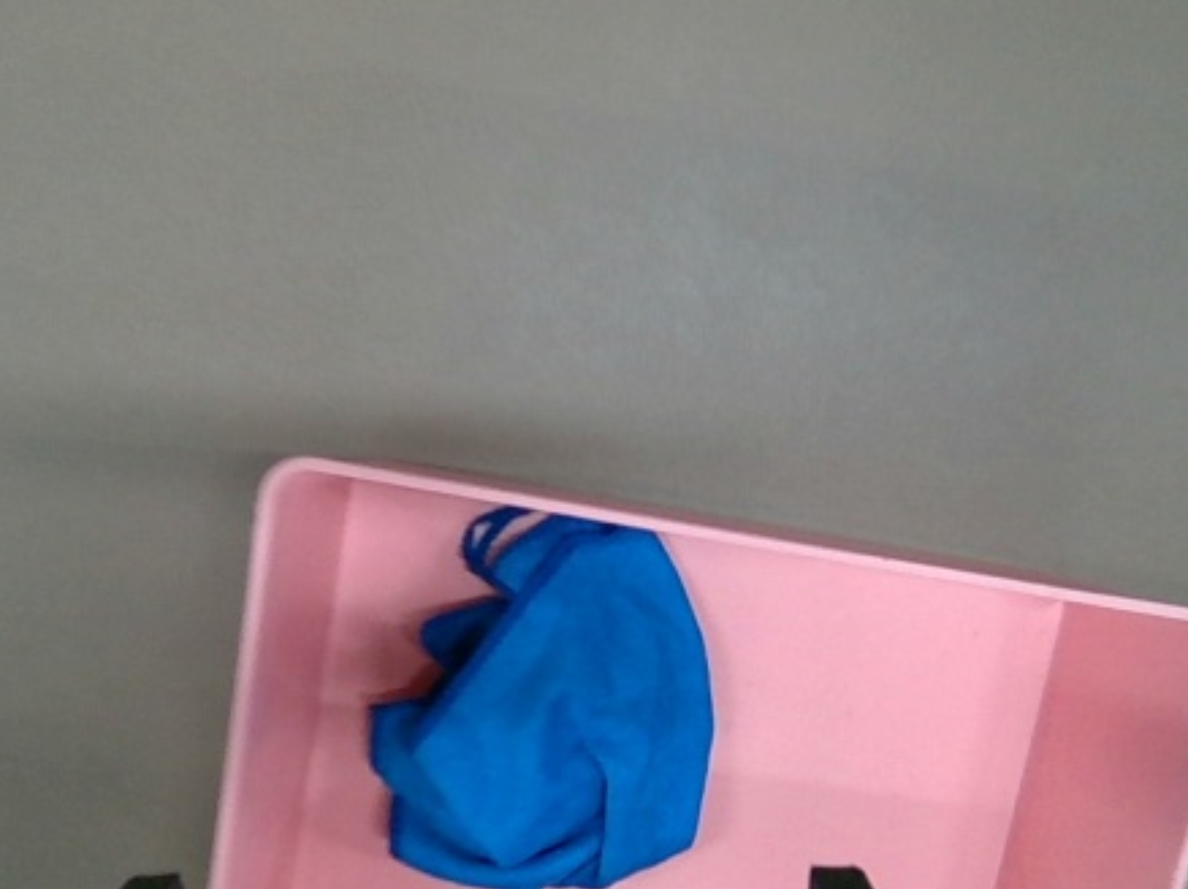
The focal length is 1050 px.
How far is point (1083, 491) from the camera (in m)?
0.434
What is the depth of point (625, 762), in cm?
40.3
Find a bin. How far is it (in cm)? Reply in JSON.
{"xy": [1132, 746], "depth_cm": 38.5}
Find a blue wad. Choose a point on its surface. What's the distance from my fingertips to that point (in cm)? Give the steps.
Where the fingertips would meet: pixel (499, 887), depth ≈ 16.4 cm
Blue wad: pixel (554, 714), depth ≈ 39.8 cm
Ahead = object depth - fingertip depth = 39.8 - 16.4 = 23.4 cm
Right of the fingertips ≈ 0.6 cm
Down from the fingertips ≈ 1.9 cm
Distance = sqrt(ahead^2 + right^2 + down^2) = sqrt(23.4^2 + 0.6^2 + 1.9^2) = 23.5 cm
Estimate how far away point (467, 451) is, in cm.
42.7
